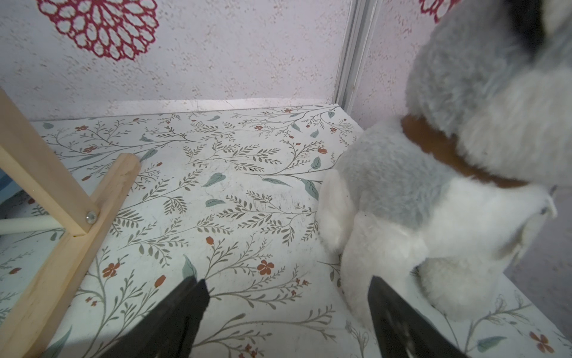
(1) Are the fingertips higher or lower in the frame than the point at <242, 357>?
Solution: Higher
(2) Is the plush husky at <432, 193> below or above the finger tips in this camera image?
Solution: Above
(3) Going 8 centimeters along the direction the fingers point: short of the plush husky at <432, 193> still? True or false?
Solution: False
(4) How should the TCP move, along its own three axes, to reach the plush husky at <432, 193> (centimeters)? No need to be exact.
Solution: Right 8 centimeters; up 3 centimeters; forward 4 centimeters
